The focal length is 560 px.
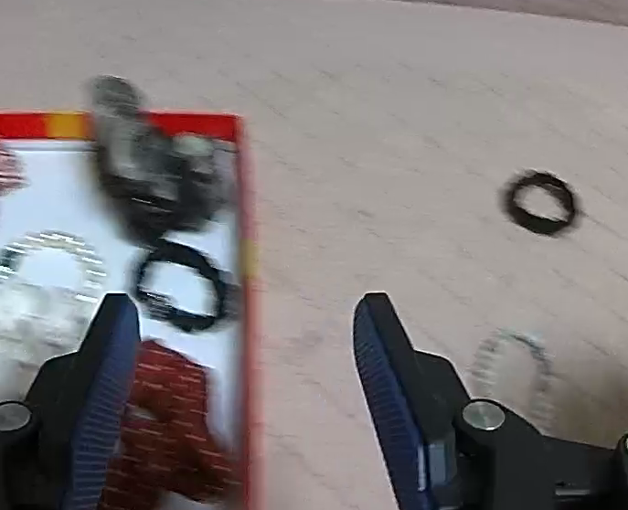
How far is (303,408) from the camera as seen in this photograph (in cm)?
27.2

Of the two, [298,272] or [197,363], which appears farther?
[298,272]

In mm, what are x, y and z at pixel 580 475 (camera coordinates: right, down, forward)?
(41, 35, 76)

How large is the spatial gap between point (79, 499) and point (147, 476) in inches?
5.91

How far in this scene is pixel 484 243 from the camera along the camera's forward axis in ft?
1.171

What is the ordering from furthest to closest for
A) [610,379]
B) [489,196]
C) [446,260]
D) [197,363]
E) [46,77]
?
[46,77] > [489,196] > [446,260] > [610,379] > [197,363]

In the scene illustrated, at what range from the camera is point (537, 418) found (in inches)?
10.96

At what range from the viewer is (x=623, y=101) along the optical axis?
479mm

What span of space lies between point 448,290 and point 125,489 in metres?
0.210

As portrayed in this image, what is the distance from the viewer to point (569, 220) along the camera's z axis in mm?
374

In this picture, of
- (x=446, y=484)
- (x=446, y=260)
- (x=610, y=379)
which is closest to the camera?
(x=446, y=484)

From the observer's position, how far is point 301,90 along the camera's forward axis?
1.447 ft

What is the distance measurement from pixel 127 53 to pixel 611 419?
1.544 feet

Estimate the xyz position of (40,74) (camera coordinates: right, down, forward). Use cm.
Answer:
(-23.6, -15.2, 42.7)

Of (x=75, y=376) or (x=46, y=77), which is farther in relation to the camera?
(x=46, y=77)

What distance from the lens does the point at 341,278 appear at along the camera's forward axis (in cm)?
32.7

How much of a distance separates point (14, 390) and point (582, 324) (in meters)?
0.310

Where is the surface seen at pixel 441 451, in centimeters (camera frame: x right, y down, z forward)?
(1.9, 3.0, 7.9)

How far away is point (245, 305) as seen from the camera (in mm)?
290

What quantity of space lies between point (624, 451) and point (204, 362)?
226mm

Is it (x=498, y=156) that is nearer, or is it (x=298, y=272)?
(x=298, y=272)

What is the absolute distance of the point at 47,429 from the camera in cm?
7.6

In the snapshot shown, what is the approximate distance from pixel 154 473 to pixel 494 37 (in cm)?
51.6
